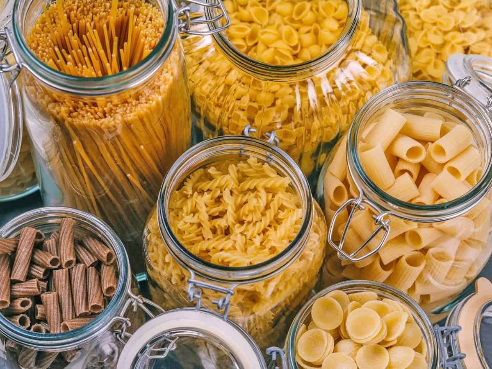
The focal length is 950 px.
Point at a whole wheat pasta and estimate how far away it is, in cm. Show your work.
Location: (23, 254)
Opposite edges: (17, 281), (29, 227)
Size in pixels = sqrt((29 - 17)^2 + (281 - 227)^2) = 55 px
Real size ≈ 4.2 cm
Distance from the camera = focal length * real size / size in pixels = 950 * 4.2 / 55 = 72.5 cm
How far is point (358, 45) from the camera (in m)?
0.816
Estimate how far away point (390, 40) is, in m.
0.853
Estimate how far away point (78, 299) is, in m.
0.705
